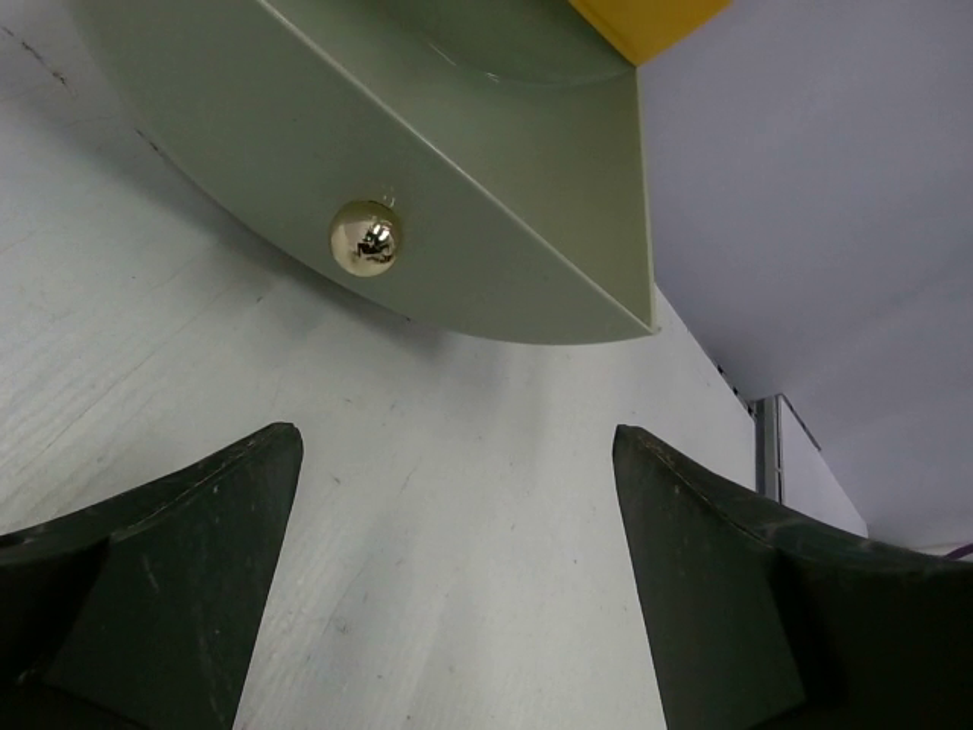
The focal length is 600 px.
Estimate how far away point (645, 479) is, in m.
0.12
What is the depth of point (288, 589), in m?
0.18
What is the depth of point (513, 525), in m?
0.26
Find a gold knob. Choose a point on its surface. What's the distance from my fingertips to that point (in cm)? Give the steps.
Where the fingertips would meet: at (453, 438), depth ≈ 14.9 cm
Gold knob: at (367, 228), depth ≈ 17.3 cm
Ahead = object depth - fingertip depth = 17.3 - 14.9 = 2.4 cm
Right of the fingertips ≈ -2.6 cm
Down from the fingertips ≈ -5.8 cm
Distance = √(ahead² + right² + down²) = √(2.4² + (-2.6)² + (-5.8)²) = 6.8 cm
